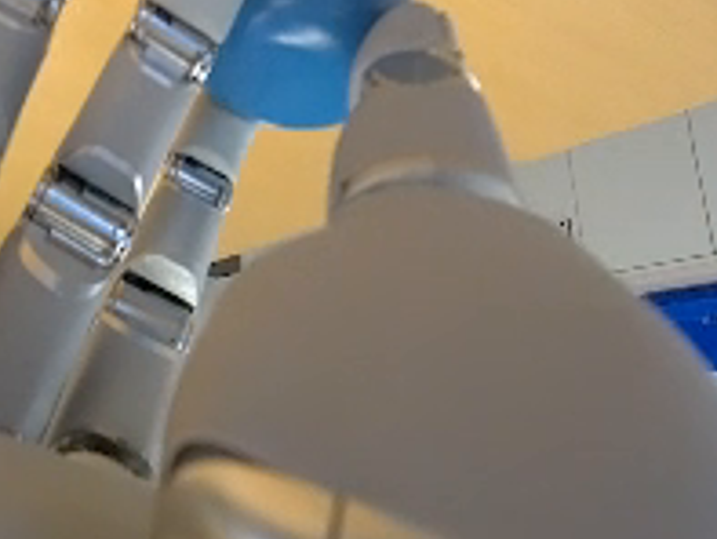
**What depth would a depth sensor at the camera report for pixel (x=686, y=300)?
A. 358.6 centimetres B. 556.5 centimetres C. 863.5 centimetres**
A

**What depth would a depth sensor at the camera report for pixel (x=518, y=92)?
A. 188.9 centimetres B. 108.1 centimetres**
B

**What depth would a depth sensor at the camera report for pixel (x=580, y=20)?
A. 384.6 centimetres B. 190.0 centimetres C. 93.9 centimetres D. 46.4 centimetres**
C

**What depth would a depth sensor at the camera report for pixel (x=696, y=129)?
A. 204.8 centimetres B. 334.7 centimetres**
B

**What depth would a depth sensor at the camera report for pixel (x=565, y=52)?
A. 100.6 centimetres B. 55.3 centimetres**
A

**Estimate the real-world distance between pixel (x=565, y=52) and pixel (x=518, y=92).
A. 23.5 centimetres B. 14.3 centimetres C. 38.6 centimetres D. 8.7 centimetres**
D

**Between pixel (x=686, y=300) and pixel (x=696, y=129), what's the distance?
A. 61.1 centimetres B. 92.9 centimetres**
A

